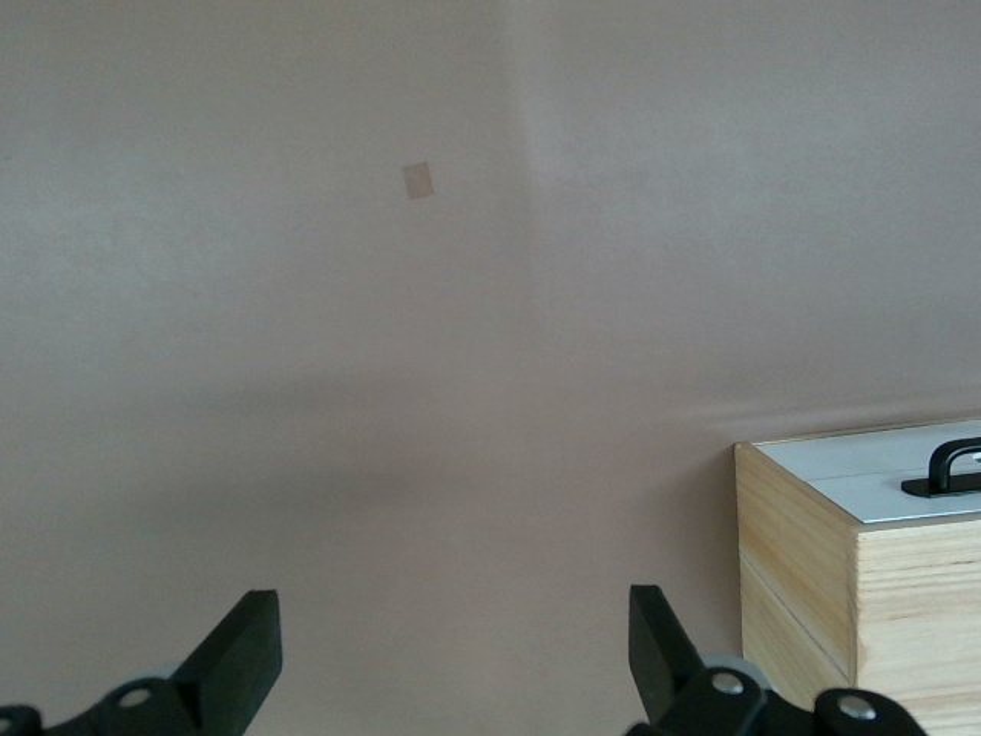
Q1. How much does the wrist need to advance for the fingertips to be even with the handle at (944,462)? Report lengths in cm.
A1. about 26.1 cm

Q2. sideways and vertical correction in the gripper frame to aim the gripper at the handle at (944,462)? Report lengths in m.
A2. right 0.335 m / down 0.024 m

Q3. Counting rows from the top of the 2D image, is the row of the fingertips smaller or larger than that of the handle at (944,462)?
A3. larger

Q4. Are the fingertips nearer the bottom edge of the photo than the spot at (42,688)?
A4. no

